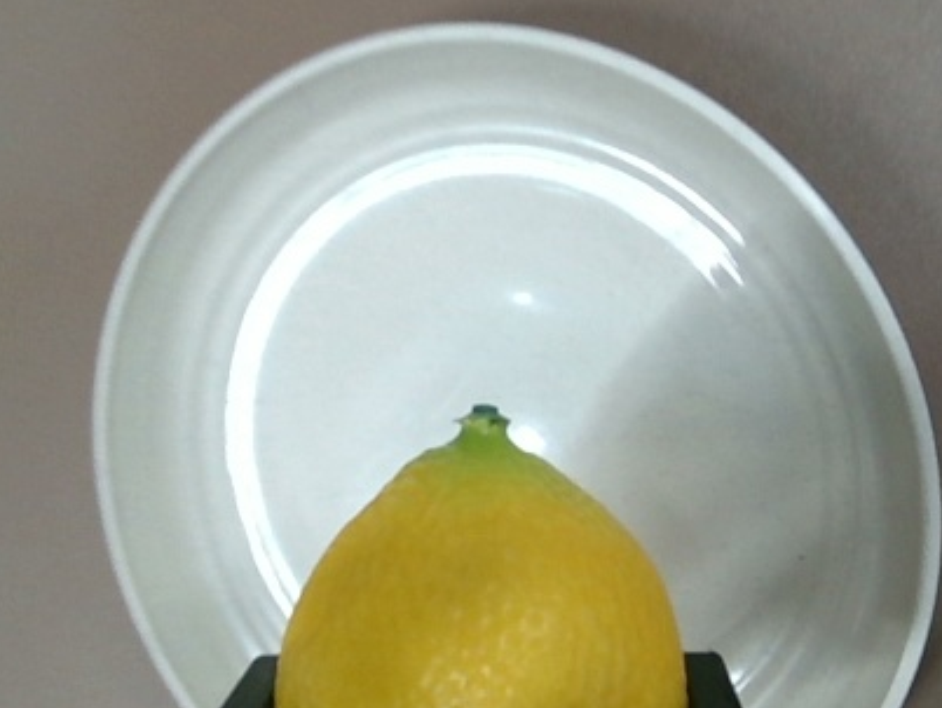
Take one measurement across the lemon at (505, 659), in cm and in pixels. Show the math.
True span ≈ 5.7 cm
Edges: (280, 659), (680, 659)
Span in the image = 680 − 280 = 400 px
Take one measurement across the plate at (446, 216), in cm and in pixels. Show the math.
True span ≈ 18.8 cm
Edges: (99, 357), (927, 413)
Span in the image = √((927 − 99)² + (413 − 357)²) = 830 px
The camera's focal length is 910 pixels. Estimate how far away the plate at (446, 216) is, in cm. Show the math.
Depth = focal length × true span / span in the image = 910 × 18.8 / 830 = 20.6 cm
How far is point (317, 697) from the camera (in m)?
0.120
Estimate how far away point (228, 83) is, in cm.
23.6
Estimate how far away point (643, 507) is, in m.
0.202
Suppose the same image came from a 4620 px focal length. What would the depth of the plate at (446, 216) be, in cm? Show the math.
Depth = focal length × true span / span in the image = 4620 × 18.8 / 830 = 104.6 cm
